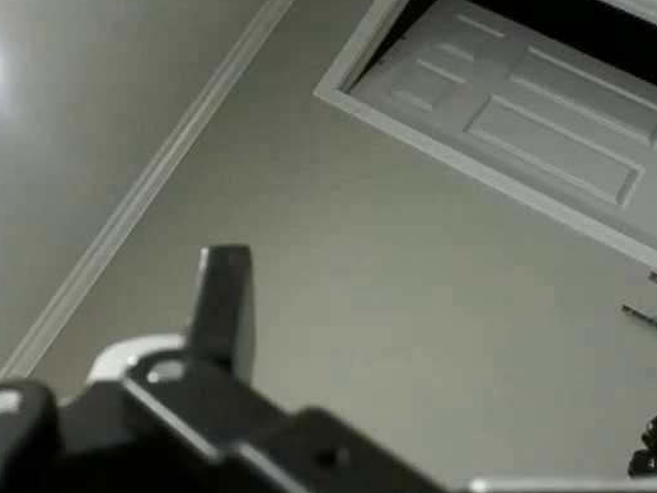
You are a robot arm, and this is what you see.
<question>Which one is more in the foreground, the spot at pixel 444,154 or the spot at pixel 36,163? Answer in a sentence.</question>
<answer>The spot at pixel 36,163 is closer to the camera.</answer>
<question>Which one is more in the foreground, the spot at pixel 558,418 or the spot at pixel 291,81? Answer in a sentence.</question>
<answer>The spot at pixel 558,418 is closer to the camera.</answer>
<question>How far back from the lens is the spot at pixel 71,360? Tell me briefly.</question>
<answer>2.87 m.</answer>
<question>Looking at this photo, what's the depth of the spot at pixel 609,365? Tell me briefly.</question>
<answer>2.67 m.</answer>
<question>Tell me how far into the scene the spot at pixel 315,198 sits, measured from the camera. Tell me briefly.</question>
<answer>About 2.99 m.</answer>
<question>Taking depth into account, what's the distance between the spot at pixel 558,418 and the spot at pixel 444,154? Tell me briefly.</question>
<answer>Close to 0.90 m.</answer>
